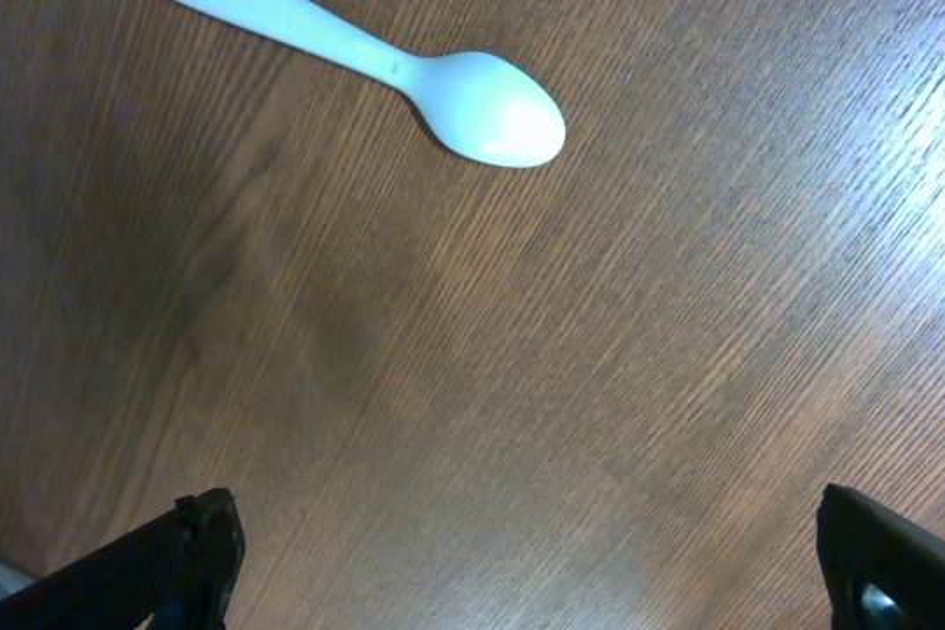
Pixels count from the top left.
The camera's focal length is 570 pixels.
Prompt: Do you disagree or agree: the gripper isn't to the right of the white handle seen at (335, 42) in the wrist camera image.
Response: Disagree.

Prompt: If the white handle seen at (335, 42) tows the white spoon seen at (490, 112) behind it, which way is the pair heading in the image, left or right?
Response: Left.

